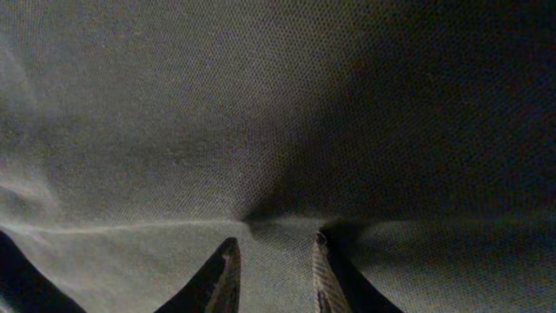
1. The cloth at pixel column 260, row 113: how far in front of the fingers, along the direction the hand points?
Something like 10 mm.
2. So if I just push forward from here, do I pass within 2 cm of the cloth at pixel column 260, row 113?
No
